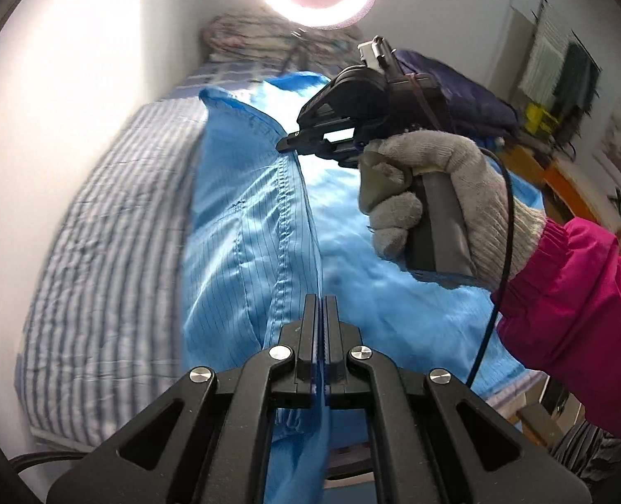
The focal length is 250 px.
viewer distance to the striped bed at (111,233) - 25.7 cm
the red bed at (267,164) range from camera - not visible
